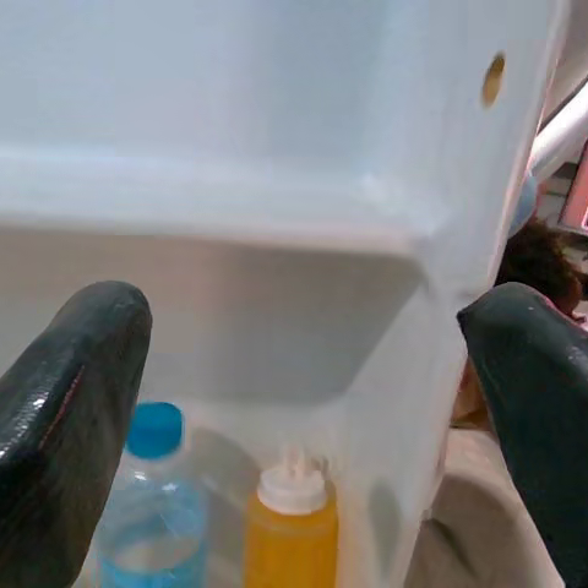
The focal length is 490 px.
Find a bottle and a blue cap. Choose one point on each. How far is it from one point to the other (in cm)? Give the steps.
Bottle: at (292, 511), depth ≈ 24.7 cm
Blue cap: at (156, 425), depth ≈ 23.3 cm
Offset in the image plane ≈ 8.1 cm
Depth offset = 24.7 − 23.3 = 1.4 cm
Distance = √(offset in the image plane² + depth offset²) = √(8.1² + 1.4²) = 8.2 cm
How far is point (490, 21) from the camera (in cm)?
14.9
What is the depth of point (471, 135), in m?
0.160
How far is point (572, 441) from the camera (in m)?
0.069
